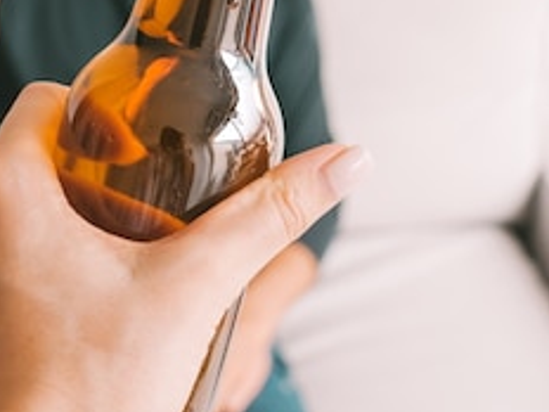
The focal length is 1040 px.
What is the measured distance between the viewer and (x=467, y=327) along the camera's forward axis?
4.14ft

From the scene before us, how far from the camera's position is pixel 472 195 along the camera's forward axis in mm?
1382

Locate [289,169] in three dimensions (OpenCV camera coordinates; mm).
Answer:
(6, -17, 479)

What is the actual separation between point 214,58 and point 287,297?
632mm

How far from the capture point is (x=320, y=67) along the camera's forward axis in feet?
3.97

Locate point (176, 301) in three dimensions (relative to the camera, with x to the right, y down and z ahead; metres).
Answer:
(-0.04, 0.04, 0.46)

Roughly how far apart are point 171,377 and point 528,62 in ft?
3.18

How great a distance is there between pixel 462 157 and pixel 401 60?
0.52 feet

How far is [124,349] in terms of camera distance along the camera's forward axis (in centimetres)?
46

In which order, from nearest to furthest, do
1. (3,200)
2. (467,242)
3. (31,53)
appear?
(3,200) → (31,53) → (467,242)

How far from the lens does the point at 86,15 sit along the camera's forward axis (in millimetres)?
1157

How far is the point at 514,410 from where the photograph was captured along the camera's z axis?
1160 millimetres

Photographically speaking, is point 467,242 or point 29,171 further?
point 467,242

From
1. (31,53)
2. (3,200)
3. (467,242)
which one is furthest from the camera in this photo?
(467,242)

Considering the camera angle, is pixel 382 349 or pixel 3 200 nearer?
pixel 3 200

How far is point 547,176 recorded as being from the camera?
141 centimetres

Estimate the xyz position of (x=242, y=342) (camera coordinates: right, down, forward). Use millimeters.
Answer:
(-34, 136, 1068)

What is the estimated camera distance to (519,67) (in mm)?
1333

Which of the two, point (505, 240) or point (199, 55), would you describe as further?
point (505, 240)

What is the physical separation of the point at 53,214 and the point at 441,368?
81cm

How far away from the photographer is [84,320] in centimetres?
46

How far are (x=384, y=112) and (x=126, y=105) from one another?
2.61ft
